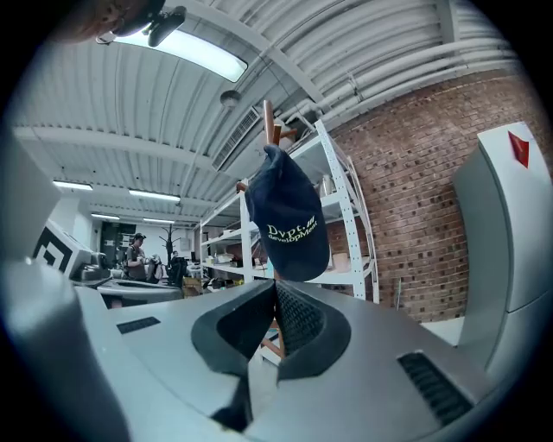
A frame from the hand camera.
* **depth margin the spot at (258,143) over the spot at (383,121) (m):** 0.6
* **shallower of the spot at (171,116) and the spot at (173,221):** spot at (171,116)
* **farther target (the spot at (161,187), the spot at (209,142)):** spot at (161,187)
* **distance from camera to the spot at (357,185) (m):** 1.1
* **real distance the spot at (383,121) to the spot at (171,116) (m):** 2.5
